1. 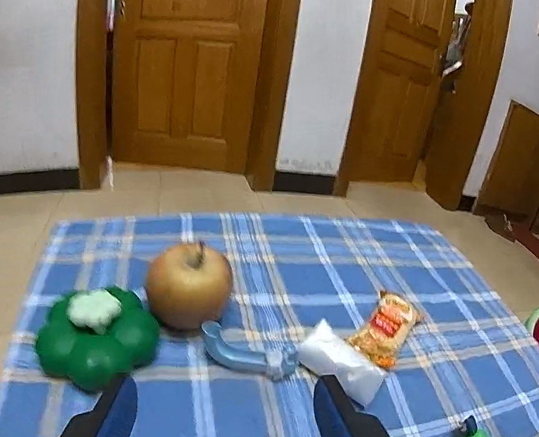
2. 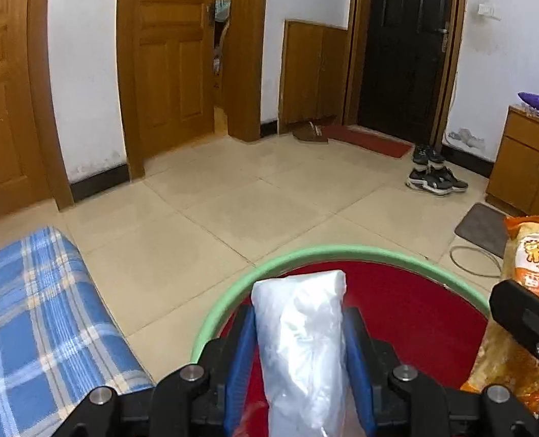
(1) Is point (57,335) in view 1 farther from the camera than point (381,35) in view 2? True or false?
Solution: False.
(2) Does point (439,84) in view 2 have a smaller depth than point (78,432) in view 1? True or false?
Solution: False.
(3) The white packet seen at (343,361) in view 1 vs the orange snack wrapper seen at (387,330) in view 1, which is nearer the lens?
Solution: The white packet.
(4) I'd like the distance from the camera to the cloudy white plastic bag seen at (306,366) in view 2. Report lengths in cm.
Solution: 8.8cm.
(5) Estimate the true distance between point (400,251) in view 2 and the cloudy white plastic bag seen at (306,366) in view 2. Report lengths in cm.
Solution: 114.3cm.
